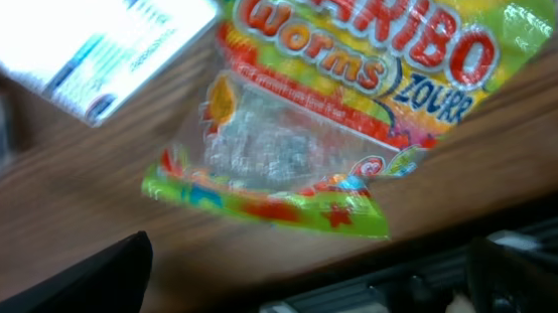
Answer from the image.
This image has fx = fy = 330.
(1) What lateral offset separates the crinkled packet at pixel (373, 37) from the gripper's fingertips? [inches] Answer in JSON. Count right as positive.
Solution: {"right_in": 1}
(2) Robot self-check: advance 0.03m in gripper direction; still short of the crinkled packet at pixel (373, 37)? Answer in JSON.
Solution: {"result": true}
